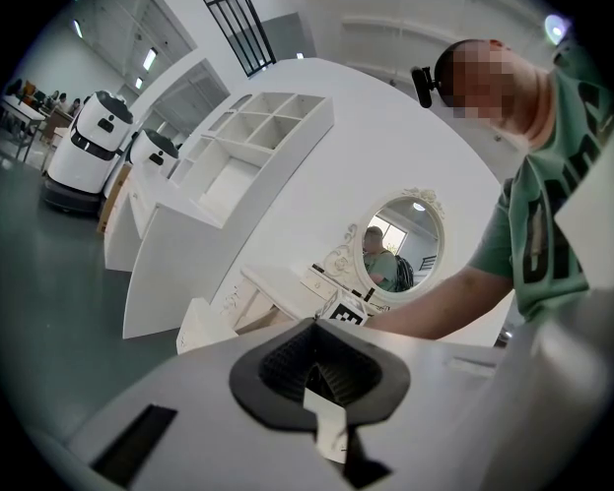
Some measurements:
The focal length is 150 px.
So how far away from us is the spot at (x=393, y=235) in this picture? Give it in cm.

It's roughly 78.3 cm from the lens.

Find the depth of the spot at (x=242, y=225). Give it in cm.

About 87.7 cm.

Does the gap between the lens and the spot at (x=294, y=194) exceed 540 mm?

Yes.

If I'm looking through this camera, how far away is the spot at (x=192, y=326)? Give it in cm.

About 19.4 cm from the camera.

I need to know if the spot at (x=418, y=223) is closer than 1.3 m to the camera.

Yes.

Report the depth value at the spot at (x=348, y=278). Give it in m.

About 0.769 m.

